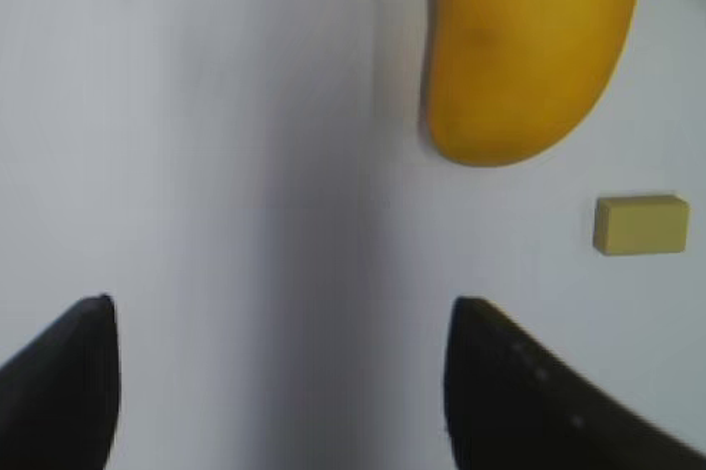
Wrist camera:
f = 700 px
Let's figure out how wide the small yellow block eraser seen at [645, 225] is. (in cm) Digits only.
2.3
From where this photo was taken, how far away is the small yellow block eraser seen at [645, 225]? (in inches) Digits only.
10.9
